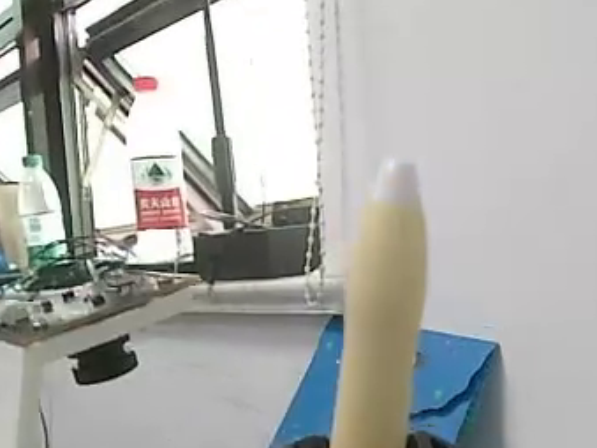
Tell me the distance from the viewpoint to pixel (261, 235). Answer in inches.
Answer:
That's 35.0 in.
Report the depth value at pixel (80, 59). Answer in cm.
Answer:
I'd say 171.6 cm.
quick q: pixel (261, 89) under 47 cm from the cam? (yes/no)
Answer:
No.
